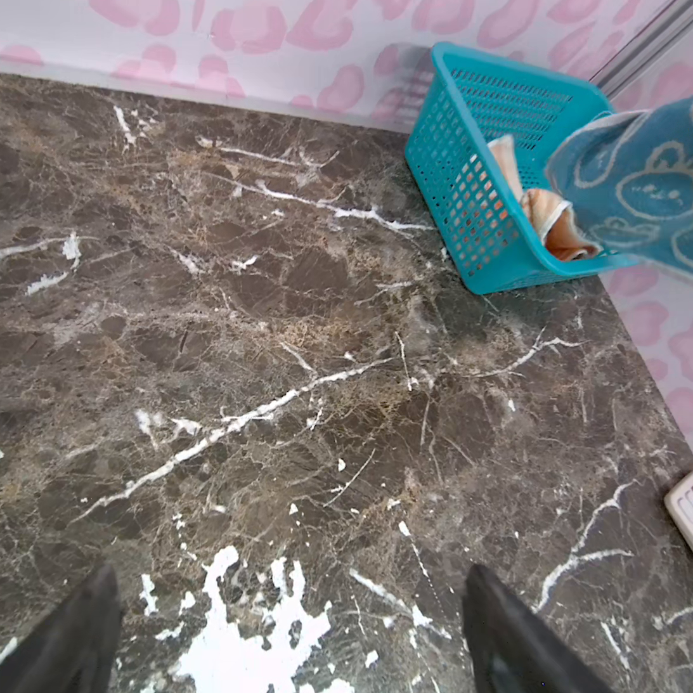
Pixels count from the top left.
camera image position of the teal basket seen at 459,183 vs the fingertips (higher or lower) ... higher
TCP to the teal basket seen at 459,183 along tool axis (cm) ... 39.9
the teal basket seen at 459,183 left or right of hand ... right
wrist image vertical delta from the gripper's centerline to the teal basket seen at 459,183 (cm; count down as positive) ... -3.0
